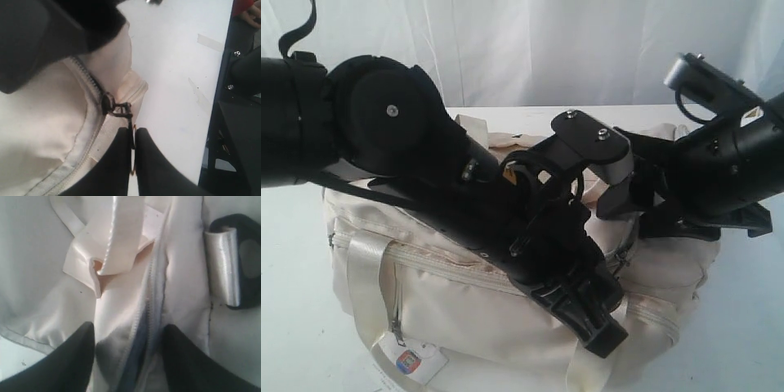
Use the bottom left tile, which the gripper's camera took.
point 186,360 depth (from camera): 0.08 meters
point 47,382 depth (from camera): 0.06 meters
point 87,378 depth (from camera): 0.11 meters
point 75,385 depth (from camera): 0.08 meters
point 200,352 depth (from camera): 0.09 meters
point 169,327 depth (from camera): 0.11 meters
